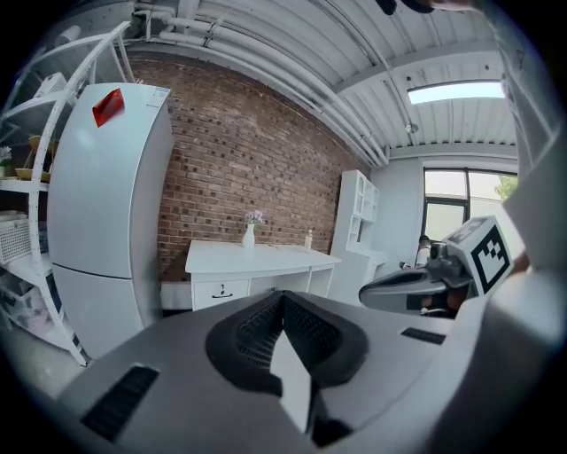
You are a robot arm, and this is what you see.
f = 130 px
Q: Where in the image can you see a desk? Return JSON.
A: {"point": [267, 258]}
